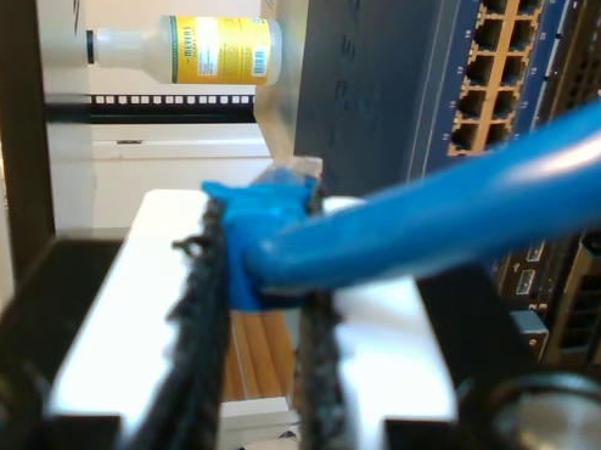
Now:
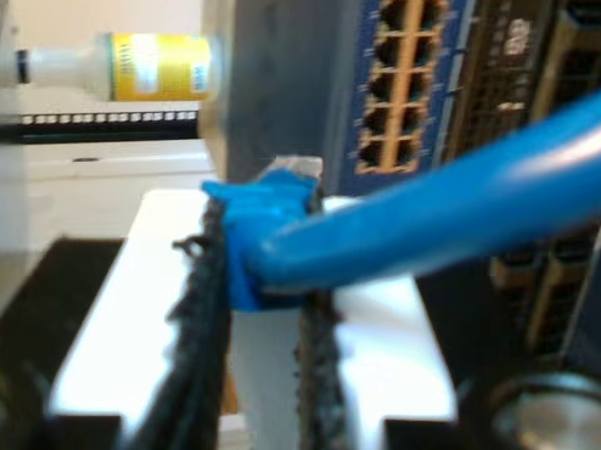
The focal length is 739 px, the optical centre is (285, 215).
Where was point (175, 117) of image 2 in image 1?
[229, 101]
